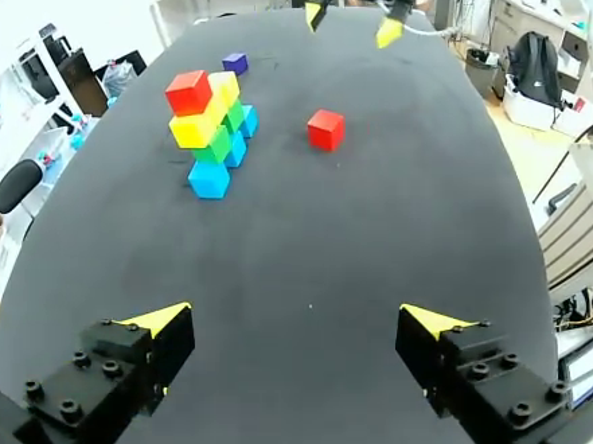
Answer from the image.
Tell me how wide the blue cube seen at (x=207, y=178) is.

About 4.3 centimeters

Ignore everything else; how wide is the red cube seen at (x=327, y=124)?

About 3.9 centimeters

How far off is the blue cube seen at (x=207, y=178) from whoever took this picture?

About 27.1 centimeters

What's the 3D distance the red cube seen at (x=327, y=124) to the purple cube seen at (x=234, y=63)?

About 24.2 centimeters

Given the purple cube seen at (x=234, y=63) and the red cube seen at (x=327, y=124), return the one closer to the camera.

The red cube

